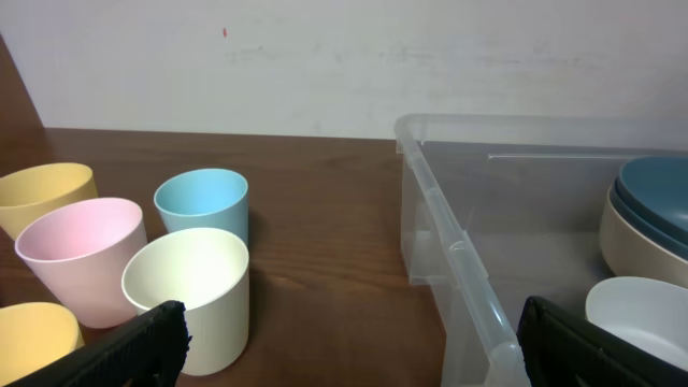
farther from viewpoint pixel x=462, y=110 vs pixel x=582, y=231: Pixel x=462, y=110.
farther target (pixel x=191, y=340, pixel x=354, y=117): Pixel x=354, y=117.
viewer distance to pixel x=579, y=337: 7.1 cm.
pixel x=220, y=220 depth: 28.4 cm.
